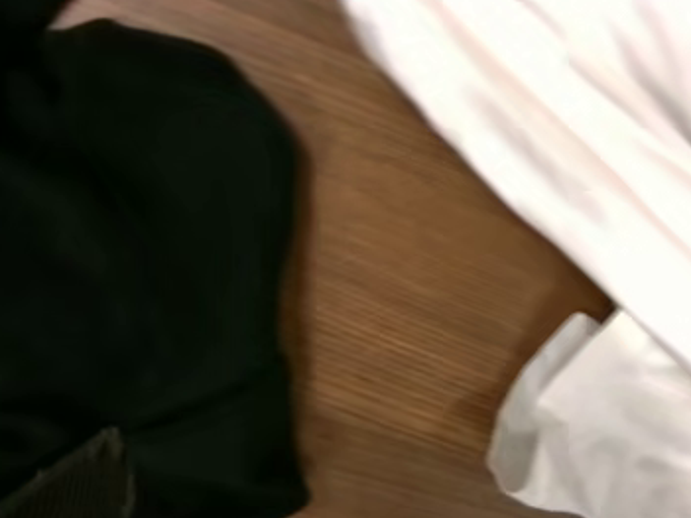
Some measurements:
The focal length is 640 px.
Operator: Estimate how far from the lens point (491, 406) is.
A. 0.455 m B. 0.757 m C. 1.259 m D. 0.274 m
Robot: D.
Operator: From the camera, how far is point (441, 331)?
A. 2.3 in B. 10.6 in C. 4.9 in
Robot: B.
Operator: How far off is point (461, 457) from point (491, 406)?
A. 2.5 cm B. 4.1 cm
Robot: A.
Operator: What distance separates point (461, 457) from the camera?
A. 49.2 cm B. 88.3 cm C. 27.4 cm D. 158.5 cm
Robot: C.
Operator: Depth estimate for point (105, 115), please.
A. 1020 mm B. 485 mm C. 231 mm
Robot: C.
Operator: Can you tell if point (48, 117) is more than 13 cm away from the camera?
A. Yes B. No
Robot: A.
